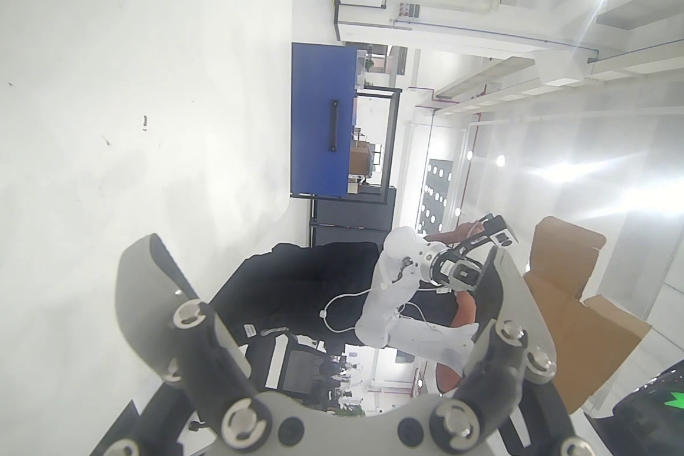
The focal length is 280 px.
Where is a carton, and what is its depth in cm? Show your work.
Location: (583, 315)
Edges: (537, 225), (611, 374)
Apparent span = √((611 − 537)² + (374 − 225)²) = 166 px
True span ≈ 19.5 cm
Depth = focal length × true span ÷ apparent span = 280 × 19.5 ÷ 166 = 32.9 cm
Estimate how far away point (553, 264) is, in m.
0.369
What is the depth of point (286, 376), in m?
1.807
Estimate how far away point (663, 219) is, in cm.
382.6
